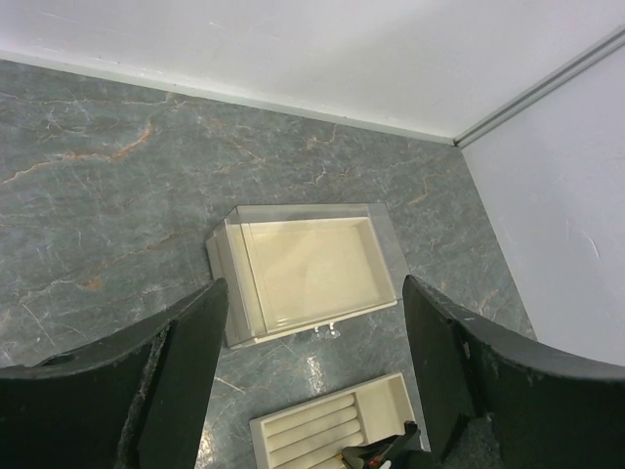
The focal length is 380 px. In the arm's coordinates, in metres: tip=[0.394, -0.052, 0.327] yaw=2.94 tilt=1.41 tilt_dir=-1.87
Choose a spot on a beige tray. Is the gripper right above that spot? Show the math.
Beige tray: pixel (300, 437)
Where the gripper would land: (148, 383)
Error right in the image ≈ 0.174 m
Error up in the image ≈ -0.046 m
Image right, in the arm's axes = (cos(yaw), sin(yaw)) = (cos(2.94), sin(2.94)) = (-0.980, 0.200)
Image up, in the arm's axes = (-sin(yaw), cos(yaw)) = (-0.200, -0.980)
Move = error right × image right + error up × image up = 0.174 × (-0.980, 0.200) + (-0.046) × (-0.200, -0.980) = (-0.161, 0.080) m
New position = tip + move = (0.394, -0.052) + (-0.161, 0.080) = (0.233, 0.028) m
Length of the move = √((-0.161)² + 0.080²) = 0.180 m
Lined up (within 0.02 m)? 0.180 ≥ 0.02, so no
